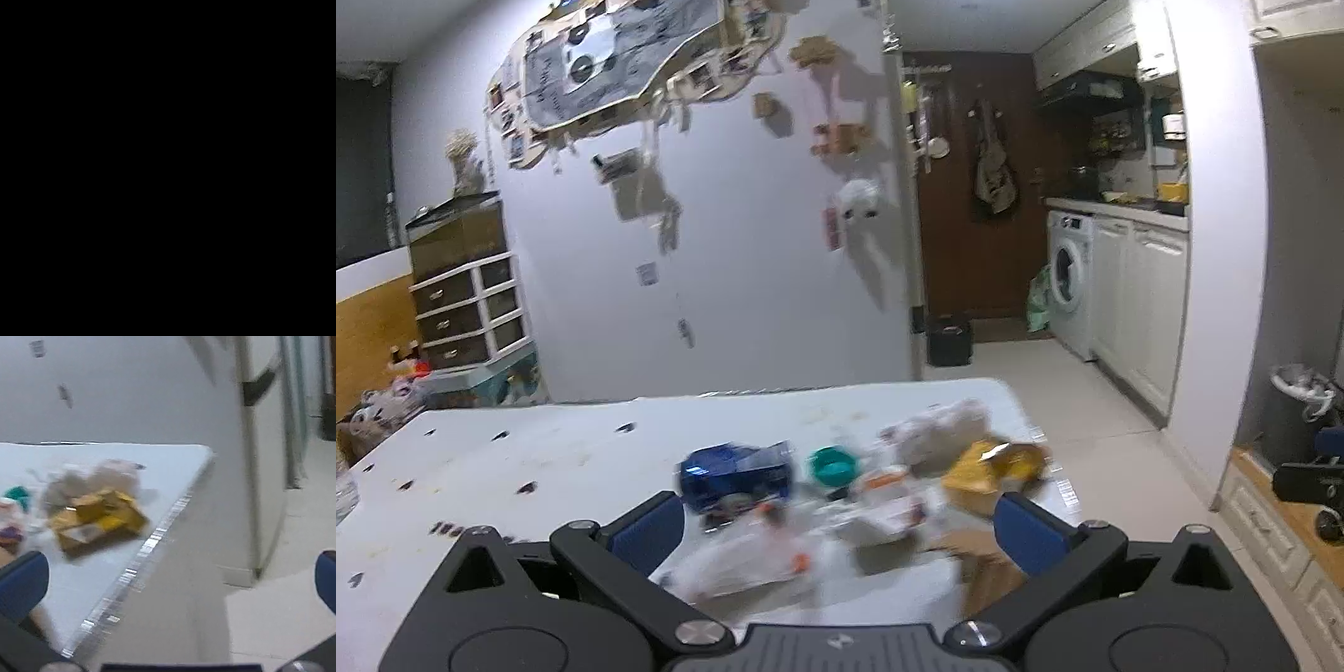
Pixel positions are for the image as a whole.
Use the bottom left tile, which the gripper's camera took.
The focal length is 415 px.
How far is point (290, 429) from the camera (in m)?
1.844
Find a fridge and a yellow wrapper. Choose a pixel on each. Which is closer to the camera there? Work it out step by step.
Fridge: pixel (260, 344), depth ≈ 123.6 cm
Yellow wrapper: pixel (98, 520), depth ≈ 41.9 cm
Depths: 41.9 < 123.6
Closer: yellow wrapper
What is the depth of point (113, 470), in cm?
48.3
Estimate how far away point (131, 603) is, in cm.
36.4
